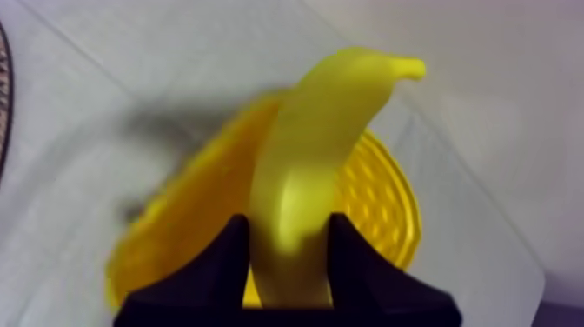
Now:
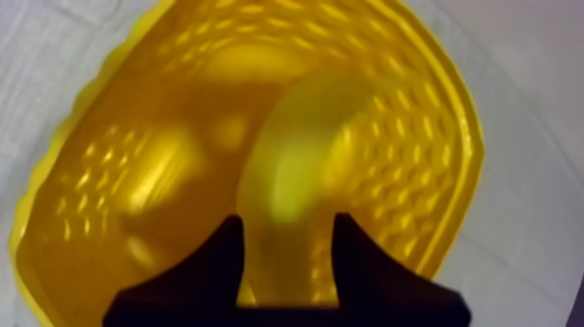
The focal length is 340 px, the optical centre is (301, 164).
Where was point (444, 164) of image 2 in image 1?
[393, 240]
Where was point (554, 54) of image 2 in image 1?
[506, 150]
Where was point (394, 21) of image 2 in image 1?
[369, 143]
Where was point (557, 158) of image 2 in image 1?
[505, 232]
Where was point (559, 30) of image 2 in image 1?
[510, 132]
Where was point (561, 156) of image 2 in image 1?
[510, 229]
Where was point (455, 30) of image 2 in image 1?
[424, 127]
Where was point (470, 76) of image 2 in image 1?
[431, 165]
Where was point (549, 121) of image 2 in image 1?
[500, 200]
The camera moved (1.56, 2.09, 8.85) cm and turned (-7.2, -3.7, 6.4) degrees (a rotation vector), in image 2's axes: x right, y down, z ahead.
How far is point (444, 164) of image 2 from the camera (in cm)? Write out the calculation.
Match in image 1: (393, 240)
Lens distortion: too large to triangulate
Depth by eye ≈ 19.2 cm
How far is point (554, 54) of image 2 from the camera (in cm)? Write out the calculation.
Match in image 1: (506, 150)
Lens distortion: too large to triangulate
Depth by eye ≈ 27.5 cm
